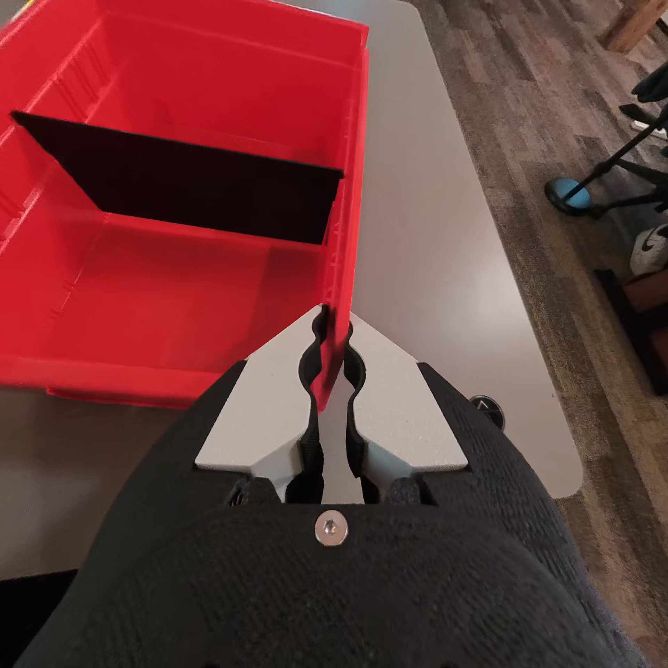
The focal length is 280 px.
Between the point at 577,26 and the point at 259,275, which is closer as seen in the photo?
the point at 259,275

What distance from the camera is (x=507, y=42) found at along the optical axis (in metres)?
1.982

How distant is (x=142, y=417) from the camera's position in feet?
0.627

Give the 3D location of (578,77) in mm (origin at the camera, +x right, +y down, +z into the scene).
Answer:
(1713, -1798, 1964)

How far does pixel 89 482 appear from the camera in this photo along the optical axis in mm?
173

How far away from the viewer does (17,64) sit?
0.522 ft

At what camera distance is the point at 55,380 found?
0.134 meters

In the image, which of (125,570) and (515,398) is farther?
(515,398)

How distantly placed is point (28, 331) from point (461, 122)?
1983 millimetres

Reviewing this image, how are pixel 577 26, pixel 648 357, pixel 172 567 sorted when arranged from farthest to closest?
pixel 577 26
pixel 648 357
pixel 172 567

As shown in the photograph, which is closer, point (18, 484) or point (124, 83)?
point (18, 484)

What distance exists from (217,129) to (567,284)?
147.7 cm

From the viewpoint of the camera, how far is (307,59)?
0.233 meters

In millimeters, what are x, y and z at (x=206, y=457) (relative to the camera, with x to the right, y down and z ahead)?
(-30, 29, 66)

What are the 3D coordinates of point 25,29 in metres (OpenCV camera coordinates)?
(-0.177, -0.175, 0.161)

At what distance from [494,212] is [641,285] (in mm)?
653

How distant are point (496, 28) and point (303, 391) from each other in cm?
319.1

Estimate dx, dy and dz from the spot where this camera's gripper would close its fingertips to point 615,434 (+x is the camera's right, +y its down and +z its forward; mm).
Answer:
(998, 370, 839)

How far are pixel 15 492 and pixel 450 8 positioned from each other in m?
3.245

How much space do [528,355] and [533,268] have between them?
1.221 m

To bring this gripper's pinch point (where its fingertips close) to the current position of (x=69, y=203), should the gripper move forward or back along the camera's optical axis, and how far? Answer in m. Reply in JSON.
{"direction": "forward", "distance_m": 0.044}

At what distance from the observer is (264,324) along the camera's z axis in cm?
21.8

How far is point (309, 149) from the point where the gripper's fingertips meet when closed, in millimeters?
227

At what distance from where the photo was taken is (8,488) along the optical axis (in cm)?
16.6

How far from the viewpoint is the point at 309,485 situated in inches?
7.52

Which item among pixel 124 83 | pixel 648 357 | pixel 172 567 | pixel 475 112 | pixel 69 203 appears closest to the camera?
pixel 172 567

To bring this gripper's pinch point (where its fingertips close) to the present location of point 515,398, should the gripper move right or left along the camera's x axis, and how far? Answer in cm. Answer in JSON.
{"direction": "right", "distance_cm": 15.7}
